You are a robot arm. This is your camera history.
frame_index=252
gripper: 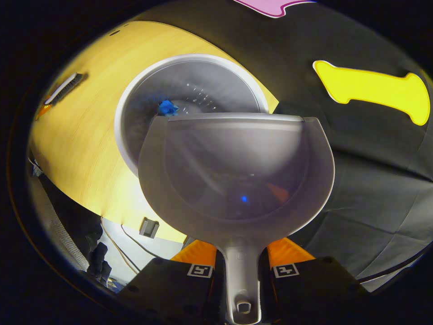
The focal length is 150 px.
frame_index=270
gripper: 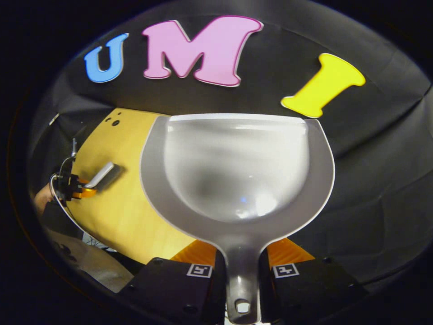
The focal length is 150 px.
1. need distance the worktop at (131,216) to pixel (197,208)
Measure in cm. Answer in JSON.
{"value_cm": 41.9}
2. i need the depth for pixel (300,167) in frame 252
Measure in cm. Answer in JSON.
{"value_cm": 14.6}
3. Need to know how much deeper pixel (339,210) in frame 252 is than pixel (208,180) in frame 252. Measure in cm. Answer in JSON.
{"value_cm": 19.3}
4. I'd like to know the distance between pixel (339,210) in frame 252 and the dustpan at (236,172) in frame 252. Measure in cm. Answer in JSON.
{"value_cm": 49.8}
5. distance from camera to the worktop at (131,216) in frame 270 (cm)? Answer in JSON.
{"value_cm": 41.2}
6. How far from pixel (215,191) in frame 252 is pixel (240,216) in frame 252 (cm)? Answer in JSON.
{"value_cm": 4.2}
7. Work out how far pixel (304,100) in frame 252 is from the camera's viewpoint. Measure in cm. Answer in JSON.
{"value_cm": 35.7}
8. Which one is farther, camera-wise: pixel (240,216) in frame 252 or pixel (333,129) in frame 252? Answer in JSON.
{"value": "pixel (333,129) in frame 252"}
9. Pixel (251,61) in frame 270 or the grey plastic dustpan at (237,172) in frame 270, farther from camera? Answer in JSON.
{"value": "pixel (251,61) in frame 270"}
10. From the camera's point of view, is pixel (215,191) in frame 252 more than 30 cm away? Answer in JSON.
{"value": false}
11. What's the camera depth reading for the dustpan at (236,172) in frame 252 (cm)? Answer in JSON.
{"value_cm": 16.2}
